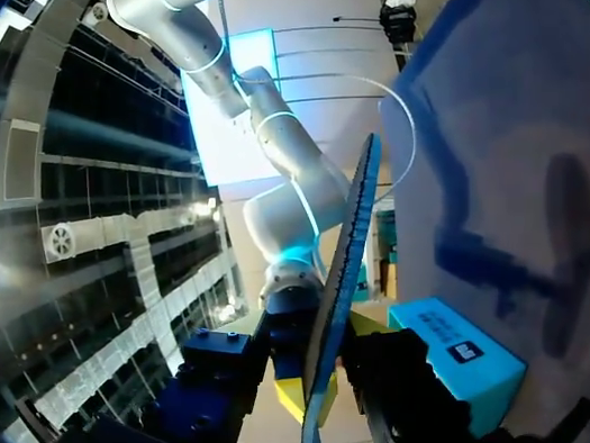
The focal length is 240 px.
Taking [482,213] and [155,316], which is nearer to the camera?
[482,213]

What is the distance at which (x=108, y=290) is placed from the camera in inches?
120.42

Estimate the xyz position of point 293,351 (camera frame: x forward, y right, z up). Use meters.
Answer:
(0.202, -0.002, -0.123)

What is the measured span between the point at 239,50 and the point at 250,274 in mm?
2033

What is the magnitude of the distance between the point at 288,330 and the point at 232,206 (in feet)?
6.800

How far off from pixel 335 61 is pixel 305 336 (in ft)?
7.272

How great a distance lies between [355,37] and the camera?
1.697 m

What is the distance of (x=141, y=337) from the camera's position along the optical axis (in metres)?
3.429

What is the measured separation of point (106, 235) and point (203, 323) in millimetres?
3443

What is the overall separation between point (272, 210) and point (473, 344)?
420 millimetres

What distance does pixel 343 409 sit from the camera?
64.00 inches

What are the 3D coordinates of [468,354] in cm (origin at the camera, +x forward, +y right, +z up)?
(26.8, 28.2, -22.2)

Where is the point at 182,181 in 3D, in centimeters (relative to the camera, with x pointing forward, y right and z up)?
(545.5, -283.2, 99.4)

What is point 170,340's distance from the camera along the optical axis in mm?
4198

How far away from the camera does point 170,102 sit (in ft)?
15.596

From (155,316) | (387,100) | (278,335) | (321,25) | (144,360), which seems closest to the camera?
(278,335)

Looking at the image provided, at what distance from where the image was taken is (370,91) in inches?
71.01

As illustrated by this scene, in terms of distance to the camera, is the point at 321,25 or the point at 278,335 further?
the point at 321,25

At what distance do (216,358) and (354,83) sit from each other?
220.5 centimetres

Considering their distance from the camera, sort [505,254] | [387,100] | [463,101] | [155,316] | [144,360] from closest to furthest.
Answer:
[505,254] < [463,101] < [387,100] < [144,360] < [155,316]

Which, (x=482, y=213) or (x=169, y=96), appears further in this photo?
(x=169, y=96)

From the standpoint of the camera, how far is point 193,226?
5731mm

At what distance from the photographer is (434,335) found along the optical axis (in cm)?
36.0
